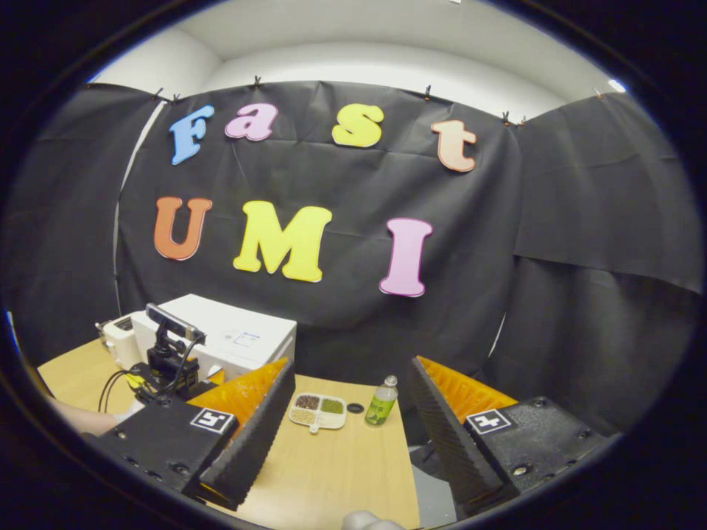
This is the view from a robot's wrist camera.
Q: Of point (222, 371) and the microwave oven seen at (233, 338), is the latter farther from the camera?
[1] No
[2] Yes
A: 2
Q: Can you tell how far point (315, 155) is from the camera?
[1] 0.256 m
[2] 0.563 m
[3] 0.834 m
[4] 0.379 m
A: 3
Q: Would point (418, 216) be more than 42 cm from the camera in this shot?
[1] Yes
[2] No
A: 1
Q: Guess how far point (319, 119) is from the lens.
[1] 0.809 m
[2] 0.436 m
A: 1
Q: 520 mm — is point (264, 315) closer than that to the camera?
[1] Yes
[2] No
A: 2
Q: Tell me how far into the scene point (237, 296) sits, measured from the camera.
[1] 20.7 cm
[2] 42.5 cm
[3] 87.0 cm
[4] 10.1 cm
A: 3
